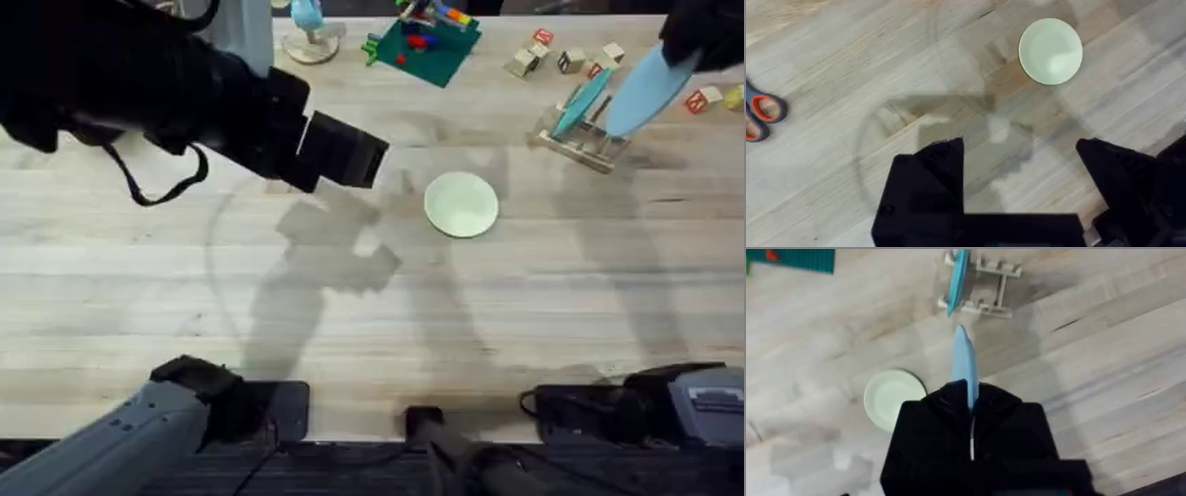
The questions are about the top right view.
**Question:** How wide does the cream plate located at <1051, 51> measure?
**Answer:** 0.115 m

